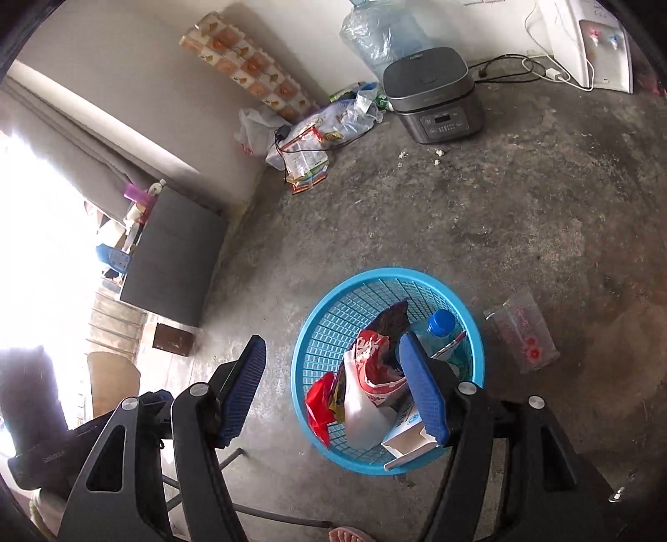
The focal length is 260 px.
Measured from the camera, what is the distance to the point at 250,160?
1.148 meters

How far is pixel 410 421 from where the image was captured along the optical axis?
228 millimetres

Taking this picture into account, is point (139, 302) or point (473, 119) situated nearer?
point (473, 119)

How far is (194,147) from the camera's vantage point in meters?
0.941

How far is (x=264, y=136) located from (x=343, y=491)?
1.330 m

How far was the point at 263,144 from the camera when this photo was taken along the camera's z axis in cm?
106.1

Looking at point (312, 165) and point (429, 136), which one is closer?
point (429, 136)

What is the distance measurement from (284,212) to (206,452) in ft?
3.080

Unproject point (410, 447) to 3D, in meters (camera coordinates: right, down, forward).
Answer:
(0.079, 0.171, 0.205)

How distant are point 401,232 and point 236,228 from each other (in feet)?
2.799

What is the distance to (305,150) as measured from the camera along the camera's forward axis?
0.888 m

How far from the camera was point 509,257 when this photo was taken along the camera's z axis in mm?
401

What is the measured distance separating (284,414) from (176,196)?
1035 mm

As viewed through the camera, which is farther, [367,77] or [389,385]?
[367,77]

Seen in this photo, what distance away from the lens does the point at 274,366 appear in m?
0.673

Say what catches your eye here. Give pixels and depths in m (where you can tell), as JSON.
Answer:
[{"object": "red wrapper", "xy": [319, 402], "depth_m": 0.284}, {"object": "grey cabinet", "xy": [175, 254], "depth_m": 1.000}, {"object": "blue mesh basket", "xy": [388, 277]}, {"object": "blue-capped bottle", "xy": [441, 323], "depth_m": 0.268}, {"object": "clear printed bag", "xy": [521, 336]}]

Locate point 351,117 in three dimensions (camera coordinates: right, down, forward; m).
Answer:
(0.072, -0.556, 0.780)

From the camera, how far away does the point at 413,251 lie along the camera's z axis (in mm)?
543
